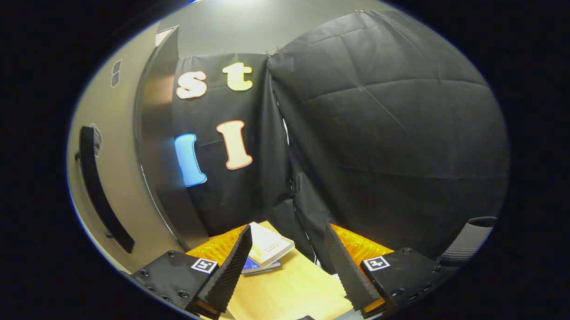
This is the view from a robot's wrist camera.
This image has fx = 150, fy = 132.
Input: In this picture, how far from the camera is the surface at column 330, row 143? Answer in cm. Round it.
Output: Around 66 cm.
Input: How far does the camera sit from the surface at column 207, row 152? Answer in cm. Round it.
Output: Around 71 cm.
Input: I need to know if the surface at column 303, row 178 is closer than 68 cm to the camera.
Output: No.
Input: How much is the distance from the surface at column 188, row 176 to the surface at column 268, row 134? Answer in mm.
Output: Around 563 mm.
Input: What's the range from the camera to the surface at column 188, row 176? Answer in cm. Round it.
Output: Around 60 cm.
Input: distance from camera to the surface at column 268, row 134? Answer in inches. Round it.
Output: Around 37 in.
